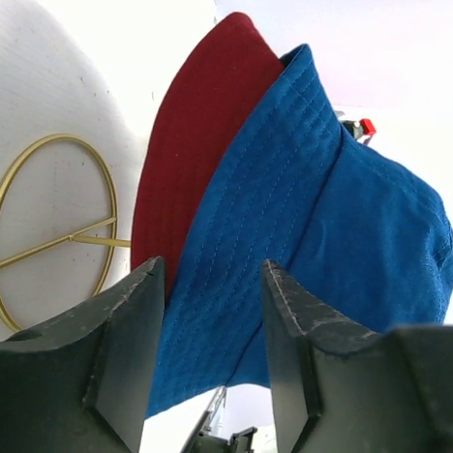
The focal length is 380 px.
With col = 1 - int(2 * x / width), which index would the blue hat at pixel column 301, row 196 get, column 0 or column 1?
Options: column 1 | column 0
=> column 0
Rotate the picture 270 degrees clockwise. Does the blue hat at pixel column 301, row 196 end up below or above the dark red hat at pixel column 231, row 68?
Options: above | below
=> above
